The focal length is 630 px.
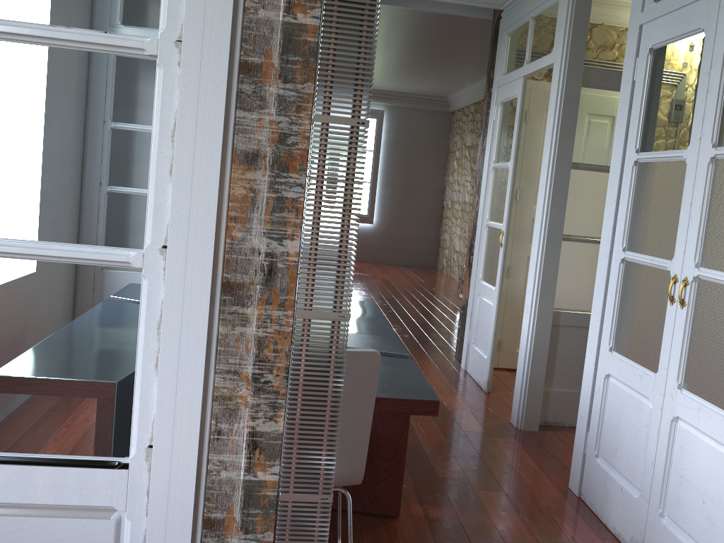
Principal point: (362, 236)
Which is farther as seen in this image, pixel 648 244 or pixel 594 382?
pixel 594 382

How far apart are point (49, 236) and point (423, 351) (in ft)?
14.2

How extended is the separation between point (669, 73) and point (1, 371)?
2.55m

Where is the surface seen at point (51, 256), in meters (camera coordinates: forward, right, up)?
(1.27, -0.63, -0.04)

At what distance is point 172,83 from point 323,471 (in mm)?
861

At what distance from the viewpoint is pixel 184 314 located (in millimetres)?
1296

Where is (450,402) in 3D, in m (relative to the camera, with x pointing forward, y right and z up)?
(4.10, 0.58, -1.09)

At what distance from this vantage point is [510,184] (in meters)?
4.25

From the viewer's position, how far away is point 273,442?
4.37 feet

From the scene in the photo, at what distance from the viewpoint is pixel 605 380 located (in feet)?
9.26

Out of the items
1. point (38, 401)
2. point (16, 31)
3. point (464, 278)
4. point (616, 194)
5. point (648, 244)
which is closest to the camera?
point (16, 31)

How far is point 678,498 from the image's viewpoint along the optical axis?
7.42 ft

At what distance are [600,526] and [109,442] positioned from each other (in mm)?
2232

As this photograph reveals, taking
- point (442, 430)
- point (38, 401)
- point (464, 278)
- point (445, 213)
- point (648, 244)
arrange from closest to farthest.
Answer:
point (38, 401)
point (648, 244)
point (442, 430)
point (464, 278)
point (445, 213)

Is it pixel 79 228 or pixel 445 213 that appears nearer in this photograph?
pixel 79 228

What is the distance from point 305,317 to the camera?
4.23 ft

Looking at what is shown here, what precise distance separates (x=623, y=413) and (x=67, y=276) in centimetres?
230

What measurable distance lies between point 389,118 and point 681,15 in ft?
28.2

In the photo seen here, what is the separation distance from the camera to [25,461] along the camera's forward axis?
131 centimetres

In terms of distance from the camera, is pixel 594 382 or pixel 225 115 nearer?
pixel 225 115

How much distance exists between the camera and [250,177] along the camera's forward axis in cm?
127

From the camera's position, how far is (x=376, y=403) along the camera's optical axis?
6.92 ft

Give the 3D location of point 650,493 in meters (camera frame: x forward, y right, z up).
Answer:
(2.41, 1.11, -0.99)
